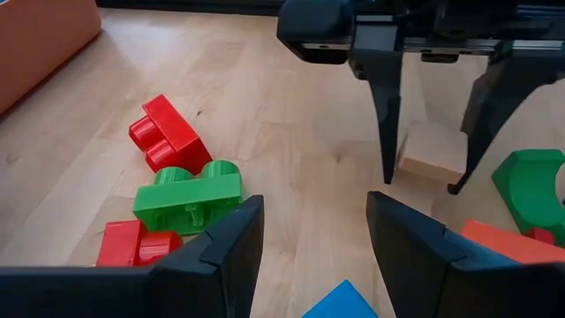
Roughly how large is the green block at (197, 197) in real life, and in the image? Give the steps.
Real span ≈ 6.3 cm
Edges: (133, 206), (243, 192)
Apparent span = √((243 − 133)² + (206 − 192)²) = 111 px
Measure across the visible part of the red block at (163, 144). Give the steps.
Real span ≈ 3.9 cm
Edges: (146, 160), (188, 123)
Apparent span = √((188 − 146)² + (160 − 123)²) = 56 px
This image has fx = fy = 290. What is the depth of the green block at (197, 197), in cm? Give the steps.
Depth = focal length × real span / apparent span = 290 × 6.3 / 111 = 16.5 cm
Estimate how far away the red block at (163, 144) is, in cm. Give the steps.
Depth = focal length × real span / apparent span = 290 × 3.9 / 56 = 20.2 cm
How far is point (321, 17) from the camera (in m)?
0.15
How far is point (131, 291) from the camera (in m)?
0.04
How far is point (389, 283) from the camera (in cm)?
8.6
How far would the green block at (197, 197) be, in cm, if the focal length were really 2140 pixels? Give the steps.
Depth = focal length × real span / apparent span = 2140 × 6.3 / 111 = 121.5 cm
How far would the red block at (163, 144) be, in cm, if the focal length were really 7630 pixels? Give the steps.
Depth = focal length × real span / apparent span = 7630 × 3.9 / 56 = 531.4 cm
